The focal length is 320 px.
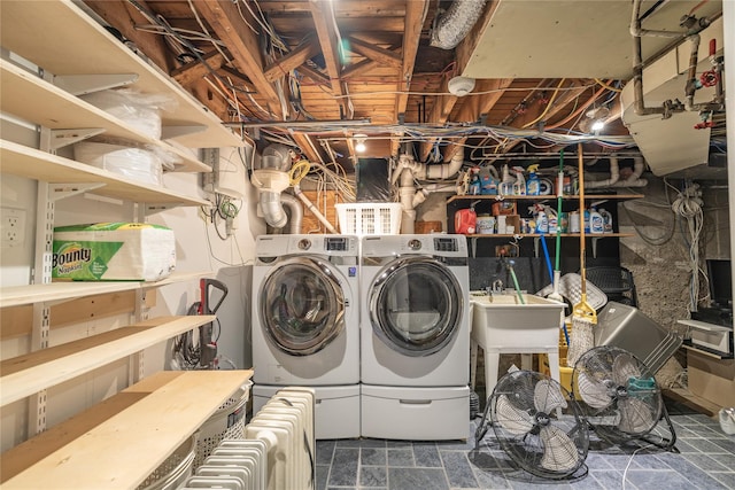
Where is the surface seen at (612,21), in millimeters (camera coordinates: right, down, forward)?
(1057, -966, 1375)

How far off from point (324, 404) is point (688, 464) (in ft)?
8.17

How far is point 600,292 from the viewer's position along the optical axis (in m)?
3.36

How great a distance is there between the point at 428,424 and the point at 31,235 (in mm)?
2457

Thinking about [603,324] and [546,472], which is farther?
[603,324]

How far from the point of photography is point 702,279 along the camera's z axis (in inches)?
133

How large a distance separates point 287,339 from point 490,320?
1.62 meters

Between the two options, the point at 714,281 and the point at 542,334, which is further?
the point at 714,281

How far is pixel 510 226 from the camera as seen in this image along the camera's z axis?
332cm

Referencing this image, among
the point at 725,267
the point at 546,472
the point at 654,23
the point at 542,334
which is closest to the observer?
the point at 654,23

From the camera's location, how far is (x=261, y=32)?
5.72ft

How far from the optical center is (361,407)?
2.42 metres

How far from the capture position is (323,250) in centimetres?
243

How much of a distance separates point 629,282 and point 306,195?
3.74 m

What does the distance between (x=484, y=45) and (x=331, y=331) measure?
1.98 meters

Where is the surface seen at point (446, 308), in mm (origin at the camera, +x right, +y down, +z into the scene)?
(596, 478, 2414)

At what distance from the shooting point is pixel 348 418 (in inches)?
94.7

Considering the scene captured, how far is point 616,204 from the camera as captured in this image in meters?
3.51

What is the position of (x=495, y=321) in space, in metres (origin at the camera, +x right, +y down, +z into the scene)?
(1.05, 0.63, 2.60)

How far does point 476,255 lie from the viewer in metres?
3.53

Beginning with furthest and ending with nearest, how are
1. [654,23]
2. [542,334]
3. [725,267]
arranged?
[725,267] > [542,334] > [654,23]

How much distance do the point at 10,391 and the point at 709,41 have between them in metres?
2.64

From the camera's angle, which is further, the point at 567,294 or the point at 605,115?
the point at 567,294
